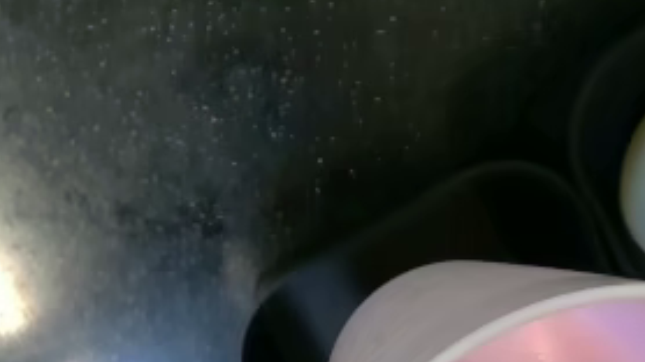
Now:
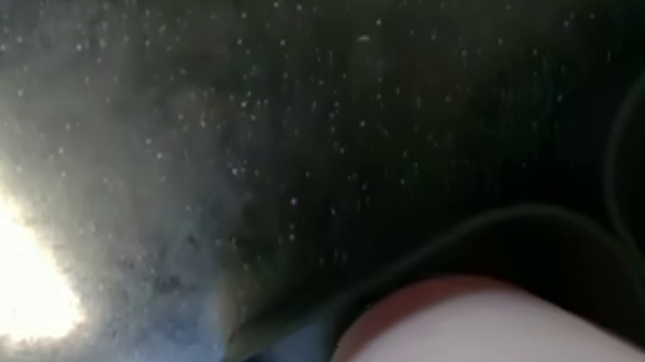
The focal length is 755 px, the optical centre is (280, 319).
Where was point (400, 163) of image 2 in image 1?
[405, 133]
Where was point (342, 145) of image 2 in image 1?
[360, 116]
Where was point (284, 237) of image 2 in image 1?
[311, 190]
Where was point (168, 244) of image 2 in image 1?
[217, 194]
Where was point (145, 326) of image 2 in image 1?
[193, 262]
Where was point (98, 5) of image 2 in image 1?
out of view
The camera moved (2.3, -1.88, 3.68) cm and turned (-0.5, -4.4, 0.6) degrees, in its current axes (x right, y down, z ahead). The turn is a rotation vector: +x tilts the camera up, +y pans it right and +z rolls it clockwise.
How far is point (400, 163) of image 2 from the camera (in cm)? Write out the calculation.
In image 1: (405, 133)
Lens distortion: small
Without the rotation = (405, 133) rotated by (0.5, 4.4, -0.6) degrees = (464, 121)
Shift in x = 464 - 400 = 64 px
Pixels from centre = 464 - 280 = 184 px
Depth = (focal length × move right - pixels from centre × move ahead) / shift = (755 × 2.3 - 184 × 3.68) / 64 = (1736.5 - 677.12) / 64 = 1059.38 / 64 = 16.6 cm
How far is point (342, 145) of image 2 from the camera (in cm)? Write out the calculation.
In image 1: (360, 116)
Lens distortion: small
Without the rotation = (360, 116) rotated by (0.5, 4.4, -0.6) degrees = (417, 105)
Shift in x = 417 - 342 = 75 px
Pixels from centre = 417 - 280 = 137 px
Depth = (focal length × move right - pixels from centre × move ahead) / shift = (755 × 2.3 - 137 × 3.68) / 75 = (1736.5 - 504.16) / 75 = 1232.34 / 75 = 16.4 cm
